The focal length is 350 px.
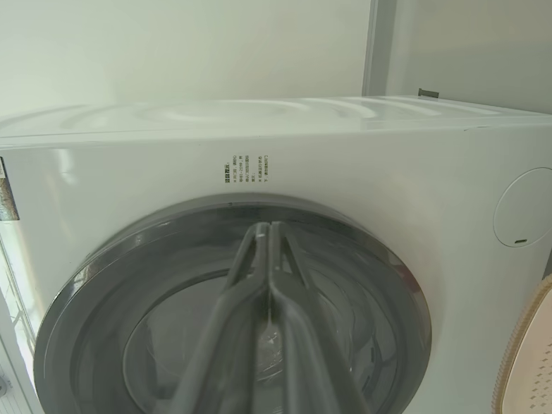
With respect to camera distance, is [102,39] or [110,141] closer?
[110,141]

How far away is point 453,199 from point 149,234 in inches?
14.83

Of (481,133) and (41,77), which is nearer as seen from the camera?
(481,133)

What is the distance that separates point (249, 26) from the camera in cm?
93.4

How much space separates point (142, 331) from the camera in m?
0.441

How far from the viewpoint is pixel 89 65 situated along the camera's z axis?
91.0cm

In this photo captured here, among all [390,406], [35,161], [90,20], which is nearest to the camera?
[35,161]

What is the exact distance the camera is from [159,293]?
413 mm

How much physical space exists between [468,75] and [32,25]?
3.344ft

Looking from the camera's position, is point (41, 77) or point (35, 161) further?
point (41, 77)

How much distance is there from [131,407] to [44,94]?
832 millimetres

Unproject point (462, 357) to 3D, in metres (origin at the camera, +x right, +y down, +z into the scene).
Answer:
(0.311, 0.251, 0.550)

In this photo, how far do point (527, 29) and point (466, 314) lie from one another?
47.2 cm

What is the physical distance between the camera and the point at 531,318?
1.315 ft

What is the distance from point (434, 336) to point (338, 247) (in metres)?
0.269

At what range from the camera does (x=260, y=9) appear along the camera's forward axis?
3.025ft

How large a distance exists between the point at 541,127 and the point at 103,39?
957mm

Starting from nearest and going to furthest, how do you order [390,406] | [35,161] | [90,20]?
[35,161] → [390,406] → [90,20]

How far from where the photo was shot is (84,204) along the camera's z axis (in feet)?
1.242

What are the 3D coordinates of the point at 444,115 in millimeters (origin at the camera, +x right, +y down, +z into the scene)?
(245, -134, 501)

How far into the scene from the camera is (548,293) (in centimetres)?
37.5

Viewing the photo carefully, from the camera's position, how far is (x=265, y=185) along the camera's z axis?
0.399 meters

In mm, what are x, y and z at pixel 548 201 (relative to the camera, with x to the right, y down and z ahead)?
(386, -8, 475)
